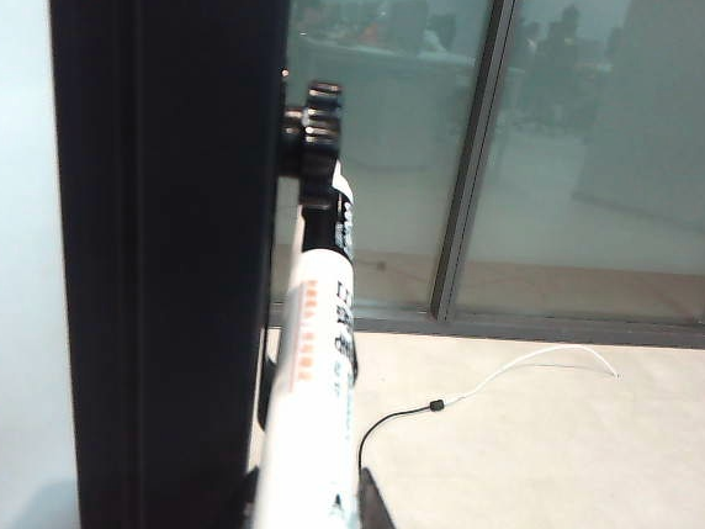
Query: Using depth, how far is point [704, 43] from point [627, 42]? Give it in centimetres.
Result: ~23.4 cm
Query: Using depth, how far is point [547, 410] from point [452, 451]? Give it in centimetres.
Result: ~37.4 cm
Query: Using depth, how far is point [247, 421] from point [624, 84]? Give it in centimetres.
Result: ~178.1 cm
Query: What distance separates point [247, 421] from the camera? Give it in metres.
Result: ~0.107 m
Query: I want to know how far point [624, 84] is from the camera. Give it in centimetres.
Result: ~160.1 cm
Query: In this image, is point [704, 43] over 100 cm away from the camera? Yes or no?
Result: yes
